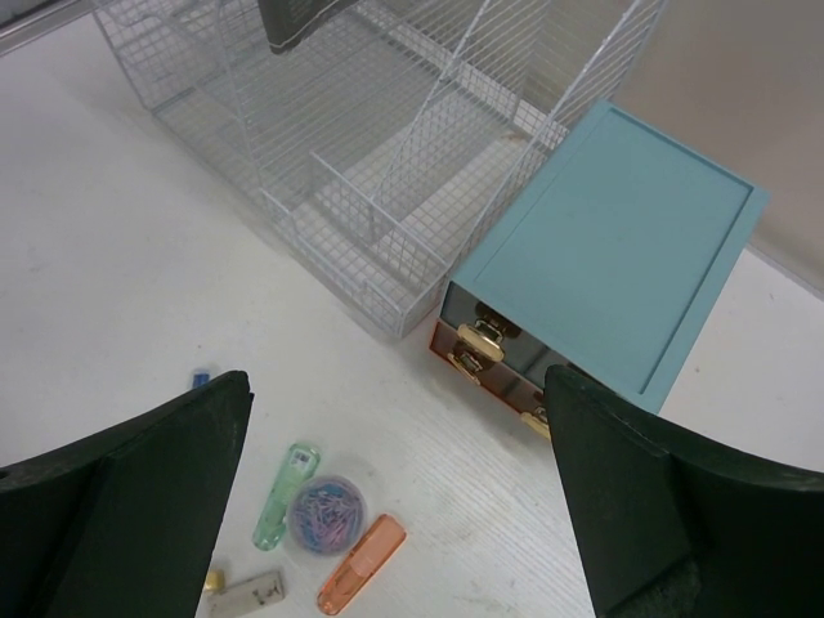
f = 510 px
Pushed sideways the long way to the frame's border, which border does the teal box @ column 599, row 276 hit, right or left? left
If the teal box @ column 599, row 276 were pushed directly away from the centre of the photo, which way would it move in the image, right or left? right
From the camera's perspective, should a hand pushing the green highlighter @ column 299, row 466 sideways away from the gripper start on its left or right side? right
